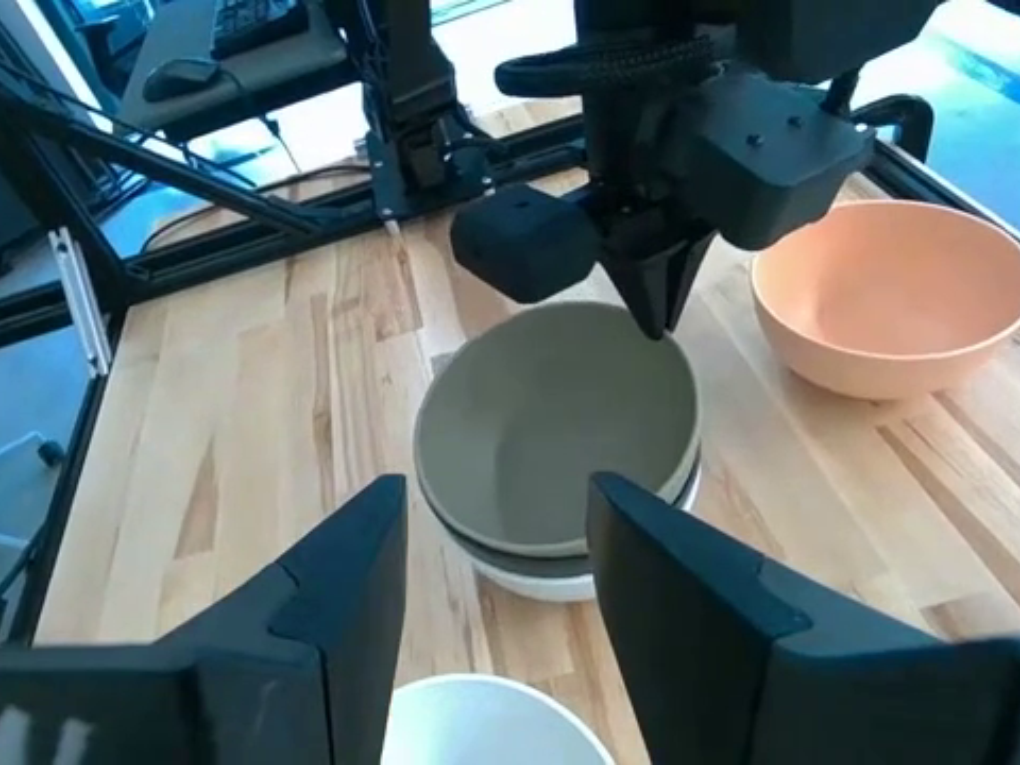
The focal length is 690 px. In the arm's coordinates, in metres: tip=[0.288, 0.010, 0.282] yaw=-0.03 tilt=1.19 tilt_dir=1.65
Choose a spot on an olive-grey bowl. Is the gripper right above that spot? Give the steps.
Olive-grey bowl: at (555, 434)
Spot straight below the gripper: below the image
Error right in the image ≈ 0.001 m
Error up in the image ≈ 0.187 m
Image right, in the arm's axes = (cos(yaw), sin(yaw)) = (cos(-0.03), sin(-0.03)) = (1.000, -0.030)
Image up, in the arm's axes = (-sin(yaw), cos(yaw)) = (0.030, 1.000)
Move = error right · image right + error up · image up = 0.001 · (1.000, -0.030) + 0.187 · (0.030, 1.000) = (0.007, 0.187) m
Goal = tip + move = (0.288, 0.010) + (0.007, 0.187) = (0.295, 0.197) m
Distance to move = √(0.007² + 0.187²) = 0.187 m
Lined up (within 0.02 m)? 0.187 ≥ 0.02, so no
